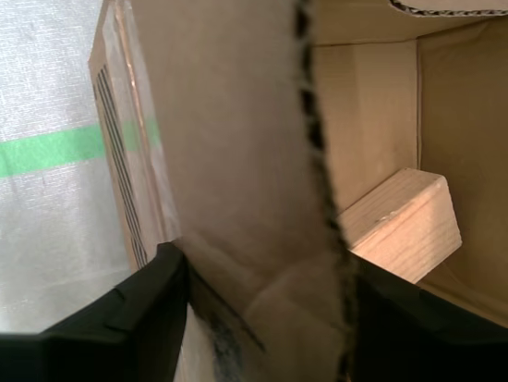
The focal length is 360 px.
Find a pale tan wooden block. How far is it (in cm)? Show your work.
Position in the image: (402, 227)
Edge pixels: (377, 187), (436, 265)
Size in the image = √((436 − 377)² + (265 − 187)²) = 98 px
True size ≈ 6.7 cm
Distance from the camera = focal length × true size / size in the image = 360 × 6.7 / 98 = 24.6 cm
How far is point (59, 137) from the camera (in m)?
0.204
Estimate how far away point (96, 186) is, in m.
0.212
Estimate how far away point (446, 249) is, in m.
0.252
